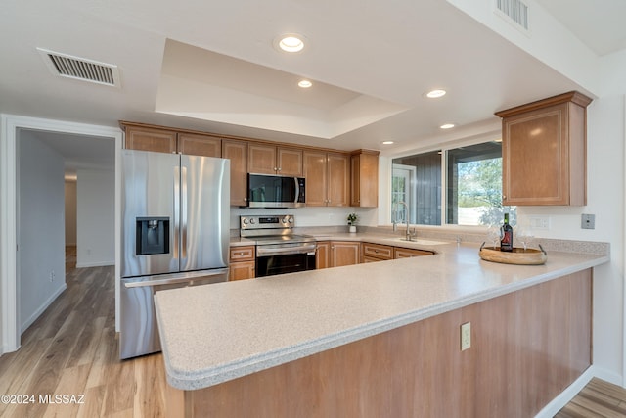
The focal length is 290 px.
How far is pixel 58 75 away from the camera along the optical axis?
5.88 feet

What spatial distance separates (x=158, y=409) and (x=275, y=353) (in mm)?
1700

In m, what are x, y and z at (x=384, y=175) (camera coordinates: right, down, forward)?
(1.09, -0.50, 4.35)

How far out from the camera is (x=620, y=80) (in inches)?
81.7

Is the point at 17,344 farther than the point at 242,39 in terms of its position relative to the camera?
Yes

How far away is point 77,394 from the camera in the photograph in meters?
2.00

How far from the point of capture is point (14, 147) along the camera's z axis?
2617 mm

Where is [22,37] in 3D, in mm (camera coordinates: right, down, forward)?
(-1423, -837, 1408)

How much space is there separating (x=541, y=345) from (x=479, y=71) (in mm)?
1705

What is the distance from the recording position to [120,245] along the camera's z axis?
2.42 meters

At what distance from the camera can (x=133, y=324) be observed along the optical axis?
2438mm

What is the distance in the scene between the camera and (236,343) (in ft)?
2.56

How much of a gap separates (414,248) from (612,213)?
149 centimetres

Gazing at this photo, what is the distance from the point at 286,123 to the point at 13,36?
6.95 feet

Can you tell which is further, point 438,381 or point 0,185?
point 0,185

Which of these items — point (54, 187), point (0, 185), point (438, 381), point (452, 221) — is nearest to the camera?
point (438, 381)

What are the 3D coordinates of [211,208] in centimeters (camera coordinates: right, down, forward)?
(-95, -1, 271)

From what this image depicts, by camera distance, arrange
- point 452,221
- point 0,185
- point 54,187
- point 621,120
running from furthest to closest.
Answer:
point 54,187
point 452,221
point 0,185
point 621,120

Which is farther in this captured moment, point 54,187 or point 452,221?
point 54,187

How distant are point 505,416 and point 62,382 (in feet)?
9.67

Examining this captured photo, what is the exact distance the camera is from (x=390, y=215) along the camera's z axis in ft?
14.3

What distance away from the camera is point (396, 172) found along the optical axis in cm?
432

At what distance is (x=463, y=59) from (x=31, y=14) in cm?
209
